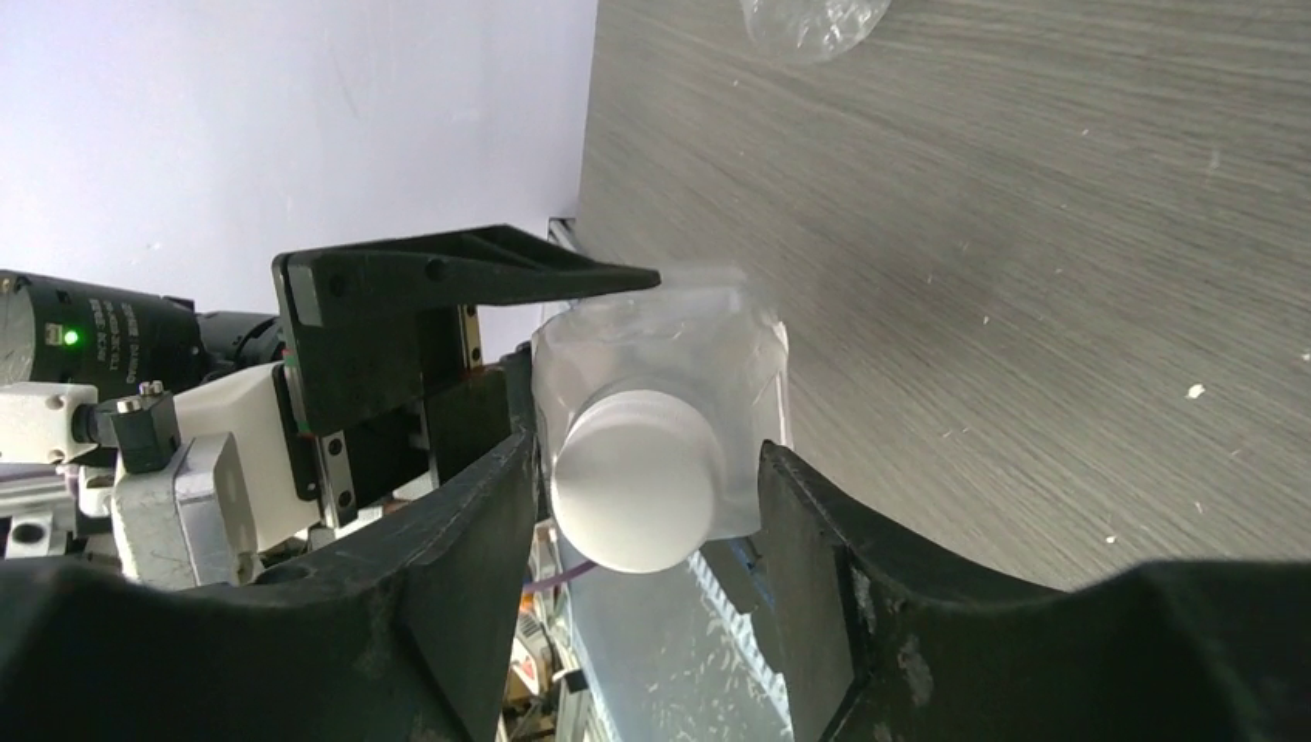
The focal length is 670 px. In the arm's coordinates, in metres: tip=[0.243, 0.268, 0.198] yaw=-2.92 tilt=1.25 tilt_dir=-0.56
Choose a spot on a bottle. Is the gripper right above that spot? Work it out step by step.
Bottle: at (662, 359)
Where the gripper would land: (1138, 392)
Error right in the image ~ -0.005 m
Error up in the image ~ 0.020 m
Image right, in the arm's axes = (cos(yaw), sin(yaw)) = (cos(-2.92), sin(-2.92)) = (-0.976, -0.220)
Image up, in the arm's axes = (-sin(yaw), cos(yaw)) = (0.220, -0.976)
Move = error right * image right + error up * image up = -0.005 * (-0.976, -0.220) + 0.020 * (0.220, -0.976) = (0.009, -0.018) m
Goal = tip + move = (0.243, 0.268) + (0.009, -0.018) = (0.252, 0.250) m
Distance to move = sqrt(0.009**2 + (-0.018)**2) = 0.02012 m
Lined up (within 0.02 m)? 0.02012 >= 0.02, so no
